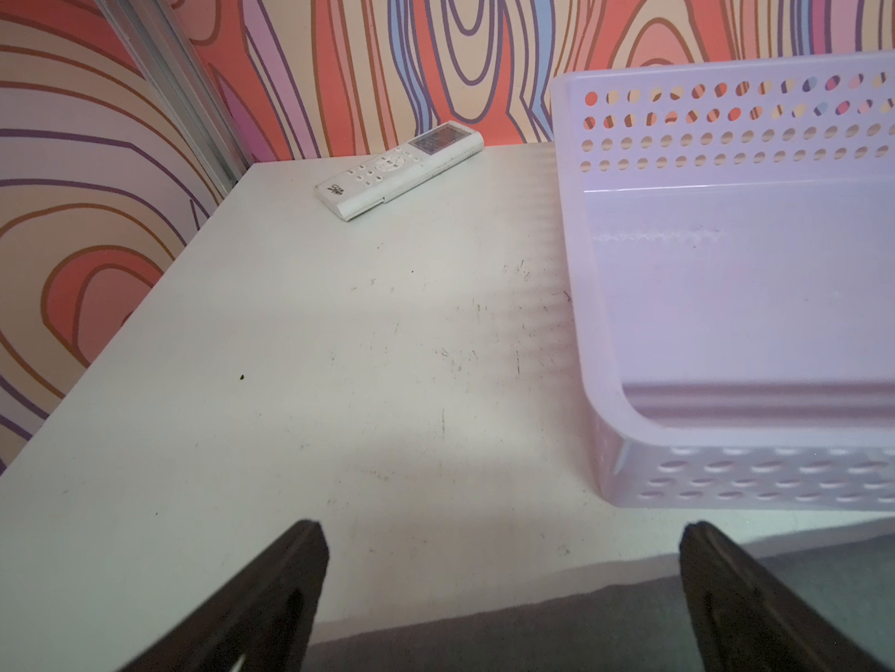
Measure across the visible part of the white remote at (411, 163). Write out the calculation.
Physical span ≈ 15.4 cm
Edge pixels: (326, 205), (477, 132)
Apparent span = √((477 − 326)² + (205 − 132)²) = 168 px
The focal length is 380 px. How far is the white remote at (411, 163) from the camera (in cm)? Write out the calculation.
Depth = focal length × physical span / apparent span = 380 × 15.4 / 168 = 34.8 cm
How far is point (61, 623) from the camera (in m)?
0.155
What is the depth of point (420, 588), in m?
0.152
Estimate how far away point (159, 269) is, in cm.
34.2
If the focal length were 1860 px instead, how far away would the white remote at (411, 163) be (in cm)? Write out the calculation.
Depth = focal length × physical span / apparent span = 1860 × 15.4 / 168 = 170.5 cm
